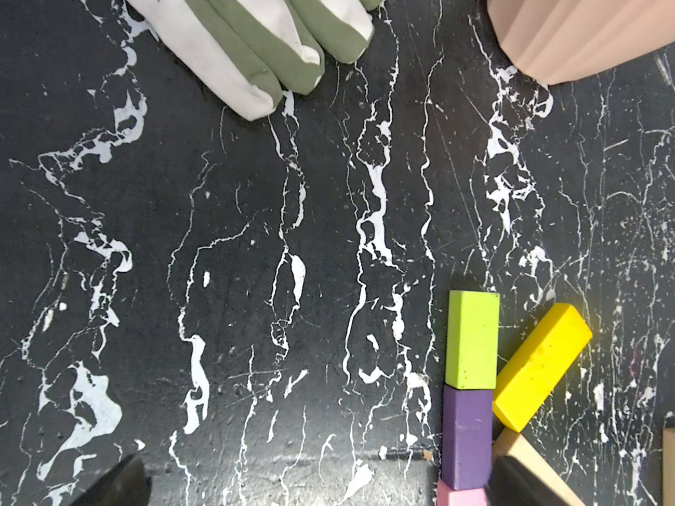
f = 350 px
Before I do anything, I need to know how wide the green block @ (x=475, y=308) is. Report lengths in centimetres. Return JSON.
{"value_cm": 3.4}
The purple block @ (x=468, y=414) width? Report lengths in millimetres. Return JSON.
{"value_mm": 32}
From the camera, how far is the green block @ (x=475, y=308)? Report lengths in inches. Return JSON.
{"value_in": 9.1}
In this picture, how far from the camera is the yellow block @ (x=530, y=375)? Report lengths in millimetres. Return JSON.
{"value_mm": 242}
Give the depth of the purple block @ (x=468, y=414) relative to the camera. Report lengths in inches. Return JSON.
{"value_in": 9.0}
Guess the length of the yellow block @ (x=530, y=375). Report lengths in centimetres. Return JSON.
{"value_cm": 9.3}
